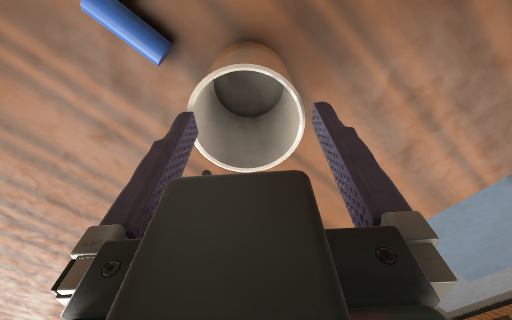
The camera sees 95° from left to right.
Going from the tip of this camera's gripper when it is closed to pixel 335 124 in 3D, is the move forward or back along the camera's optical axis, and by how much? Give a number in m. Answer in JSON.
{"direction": "back", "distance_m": 0.036}

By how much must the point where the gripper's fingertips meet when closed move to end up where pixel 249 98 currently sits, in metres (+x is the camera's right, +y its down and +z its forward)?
(-0.005, -0.038, 0.093)

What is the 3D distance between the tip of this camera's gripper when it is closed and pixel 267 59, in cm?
4.6

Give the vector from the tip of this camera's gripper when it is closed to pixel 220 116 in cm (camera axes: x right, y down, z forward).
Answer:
(-3.5, -1.5, 7.7)

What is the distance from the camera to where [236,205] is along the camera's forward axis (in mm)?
44

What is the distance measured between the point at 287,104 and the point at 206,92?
76mm

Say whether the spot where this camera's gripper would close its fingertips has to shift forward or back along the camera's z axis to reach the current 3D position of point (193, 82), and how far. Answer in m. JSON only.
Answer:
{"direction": "forward", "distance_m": 0.089}

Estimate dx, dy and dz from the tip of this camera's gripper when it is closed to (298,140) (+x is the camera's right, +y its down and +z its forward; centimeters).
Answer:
(3.4, 1.5, 1.3)

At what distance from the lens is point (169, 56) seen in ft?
0.787

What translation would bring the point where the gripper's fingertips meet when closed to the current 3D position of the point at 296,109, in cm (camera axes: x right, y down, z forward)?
(3.2, -0.9, 1.4)

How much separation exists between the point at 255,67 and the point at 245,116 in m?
0.123

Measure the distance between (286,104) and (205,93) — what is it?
0.076m

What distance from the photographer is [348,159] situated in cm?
10.5

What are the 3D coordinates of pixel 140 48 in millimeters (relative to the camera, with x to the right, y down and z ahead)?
(-103, -100, 213)

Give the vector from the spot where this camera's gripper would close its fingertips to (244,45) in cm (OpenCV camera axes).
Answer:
(-0.9, -7.2, 4.5)

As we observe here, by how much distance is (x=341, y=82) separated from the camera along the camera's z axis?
0.836ft

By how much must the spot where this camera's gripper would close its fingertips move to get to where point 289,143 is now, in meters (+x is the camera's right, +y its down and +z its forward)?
(0.028, 0.016, 0.023)

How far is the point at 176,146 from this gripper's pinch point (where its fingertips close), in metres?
0.061

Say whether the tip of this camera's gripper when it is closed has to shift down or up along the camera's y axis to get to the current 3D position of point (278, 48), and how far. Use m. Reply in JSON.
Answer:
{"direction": "up", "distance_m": 0.081}

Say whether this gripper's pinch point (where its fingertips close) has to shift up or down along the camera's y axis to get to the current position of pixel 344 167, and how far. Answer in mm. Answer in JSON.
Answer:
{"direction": "down", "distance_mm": 33}
